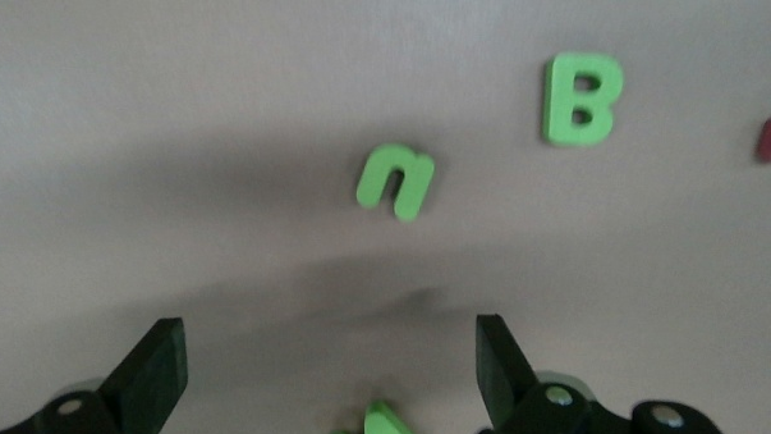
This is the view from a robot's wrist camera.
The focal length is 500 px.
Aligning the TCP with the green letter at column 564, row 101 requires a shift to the right.
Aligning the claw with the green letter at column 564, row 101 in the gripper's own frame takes 0.080 m right and 0.074 m up.
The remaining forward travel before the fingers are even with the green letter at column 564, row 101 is 0.015 m.
